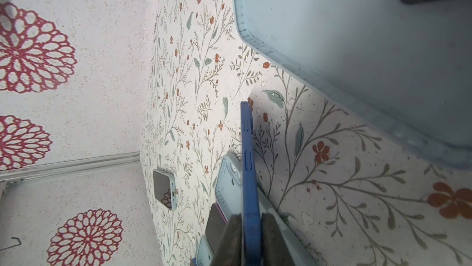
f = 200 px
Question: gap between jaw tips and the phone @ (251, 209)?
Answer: 0.4 inches

